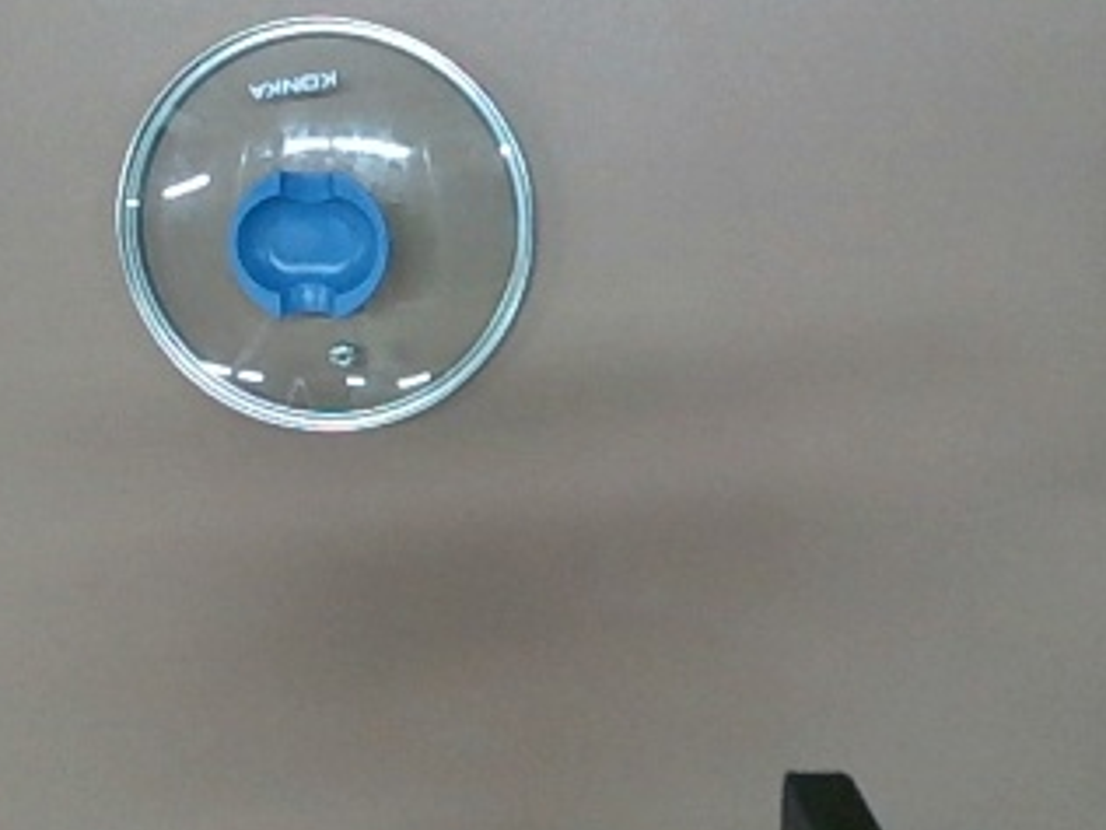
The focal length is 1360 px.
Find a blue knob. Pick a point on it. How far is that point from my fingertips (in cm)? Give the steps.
Where the fingertips would meet: pixel (387, 798), depth: about 16.4 cm
Blue knob: pixel (309, 243), depth: about 51.4 cm
Forward = object depth - fingertip depth = 51.4 - 16.4 = 35.0 cm
Right of the fingertips: about -5.1 cm
Down from the fingertips: about -7.8 cm
Distance = sqrt(forward^2 + right^2 + down^2) = sqrt(35.0^2 + (-5.1)^2 + (-7.8)^2) = 36.2 cm
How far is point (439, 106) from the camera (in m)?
0.551
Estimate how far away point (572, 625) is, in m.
0.587
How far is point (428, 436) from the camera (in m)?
0.576
